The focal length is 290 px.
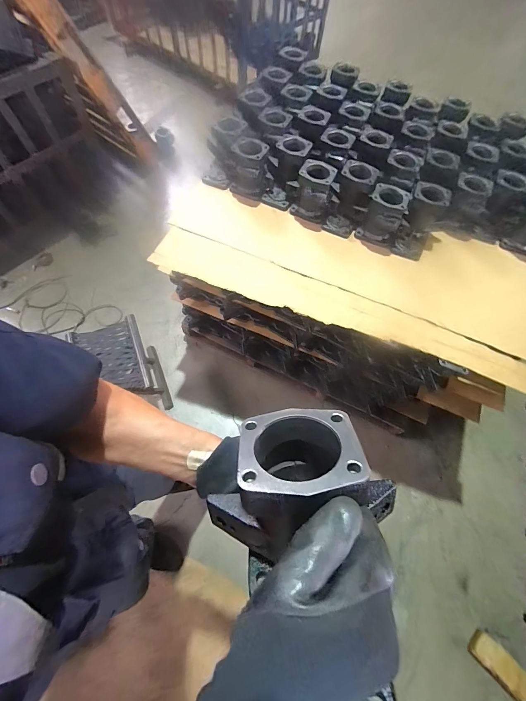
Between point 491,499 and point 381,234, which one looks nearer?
point 381,234

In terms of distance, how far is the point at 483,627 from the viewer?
1.084 m

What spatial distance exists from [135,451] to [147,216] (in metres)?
1.807

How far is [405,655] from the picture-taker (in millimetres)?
1038

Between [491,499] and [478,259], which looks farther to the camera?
[491,499]

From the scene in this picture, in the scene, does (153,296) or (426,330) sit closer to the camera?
(426,330)

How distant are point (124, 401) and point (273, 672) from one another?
276mm

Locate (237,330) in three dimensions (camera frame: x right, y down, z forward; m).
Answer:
(-0.102, -0.080, 1.201)

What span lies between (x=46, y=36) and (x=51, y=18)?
6.4 centimetres

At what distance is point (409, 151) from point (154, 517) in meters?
1.572

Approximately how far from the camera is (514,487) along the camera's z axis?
1292mm

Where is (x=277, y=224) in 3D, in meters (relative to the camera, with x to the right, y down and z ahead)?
(0.049, -0.423, 0.987)

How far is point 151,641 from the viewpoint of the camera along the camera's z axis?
93.5 cm

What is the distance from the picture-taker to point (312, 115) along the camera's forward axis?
39.27 inches

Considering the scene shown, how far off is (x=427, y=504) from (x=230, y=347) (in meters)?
1.060

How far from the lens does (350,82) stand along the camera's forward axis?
43.45 inches

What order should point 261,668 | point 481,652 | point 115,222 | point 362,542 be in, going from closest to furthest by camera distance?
point 261,668 → point 362,542 → point 481,652 → point 115,222

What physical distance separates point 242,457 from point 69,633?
402 millimetres

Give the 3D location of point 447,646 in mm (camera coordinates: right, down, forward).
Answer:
(666, 1067, 1064)

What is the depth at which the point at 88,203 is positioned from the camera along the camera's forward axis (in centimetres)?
164.4

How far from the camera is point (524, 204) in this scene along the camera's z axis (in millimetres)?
897

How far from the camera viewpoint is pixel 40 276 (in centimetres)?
148.9

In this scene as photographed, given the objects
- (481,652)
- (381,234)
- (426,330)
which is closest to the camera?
(426,330)
